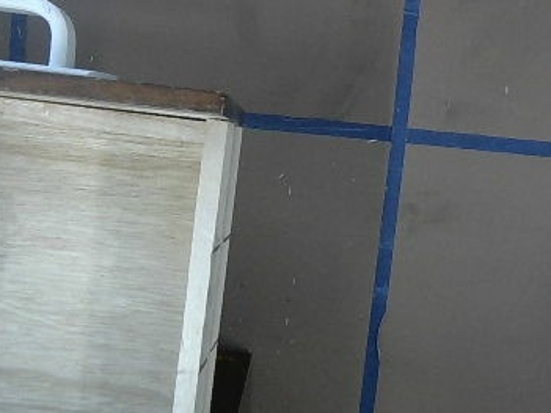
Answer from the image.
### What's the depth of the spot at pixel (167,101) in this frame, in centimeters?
29.3 centimeters.

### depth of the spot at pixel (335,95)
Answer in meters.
0.460 meters.

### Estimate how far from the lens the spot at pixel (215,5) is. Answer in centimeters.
45.6 centimeters.

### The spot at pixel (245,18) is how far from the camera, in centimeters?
45.6 centimeters.

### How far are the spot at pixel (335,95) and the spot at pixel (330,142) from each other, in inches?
1.2 inches.

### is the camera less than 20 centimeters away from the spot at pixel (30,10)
No.

